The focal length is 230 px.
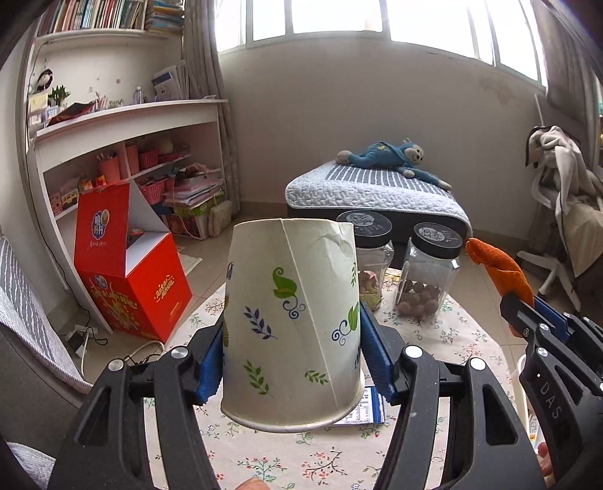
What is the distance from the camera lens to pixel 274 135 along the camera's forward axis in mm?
1176

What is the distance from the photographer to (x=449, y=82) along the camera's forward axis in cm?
73.5

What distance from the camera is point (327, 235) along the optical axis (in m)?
0.087

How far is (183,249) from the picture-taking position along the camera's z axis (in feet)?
3.779

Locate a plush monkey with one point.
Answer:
[388,158]

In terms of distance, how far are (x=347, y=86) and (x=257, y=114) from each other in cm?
51.8

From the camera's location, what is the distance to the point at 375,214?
0.386m

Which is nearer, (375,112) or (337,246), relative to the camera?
(337,246)

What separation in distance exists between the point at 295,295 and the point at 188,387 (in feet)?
0.165

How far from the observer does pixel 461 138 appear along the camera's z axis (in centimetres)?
86.5

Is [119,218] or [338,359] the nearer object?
[338,359]

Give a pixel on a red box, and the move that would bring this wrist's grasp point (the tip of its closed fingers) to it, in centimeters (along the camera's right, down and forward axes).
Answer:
[132,264], offset (-46.1, 0.7, 40.2)

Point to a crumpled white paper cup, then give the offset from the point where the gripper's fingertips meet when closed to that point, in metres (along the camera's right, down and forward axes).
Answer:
(292, 313), offset (-0.001, -0.012, -0.051)

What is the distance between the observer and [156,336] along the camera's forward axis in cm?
61.3

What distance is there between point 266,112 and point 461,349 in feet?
4.319

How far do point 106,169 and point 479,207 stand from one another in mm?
1922

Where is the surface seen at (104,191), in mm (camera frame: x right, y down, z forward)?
(-581, -176, 504)

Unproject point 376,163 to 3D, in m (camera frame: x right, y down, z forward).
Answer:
(0.316, -0.340, 0.840)

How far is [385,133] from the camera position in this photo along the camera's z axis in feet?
3.288

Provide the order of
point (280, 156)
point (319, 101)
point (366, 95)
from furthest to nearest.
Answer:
point (280, 156)
point (319, 101)
point (366, 95)
